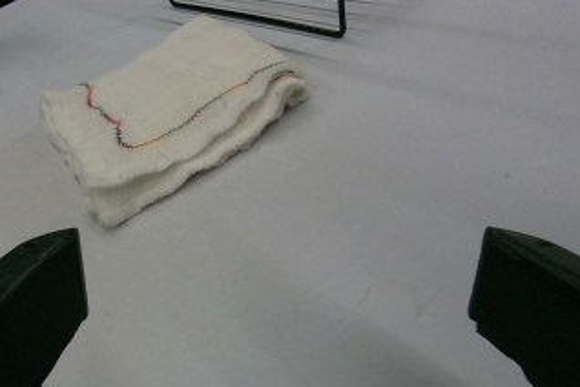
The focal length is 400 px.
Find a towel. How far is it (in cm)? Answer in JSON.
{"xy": [150, 125], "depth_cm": 22.8}
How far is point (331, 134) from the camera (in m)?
0.209
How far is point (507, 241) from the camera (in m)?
0.078
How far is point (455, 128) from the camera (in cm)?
19.0
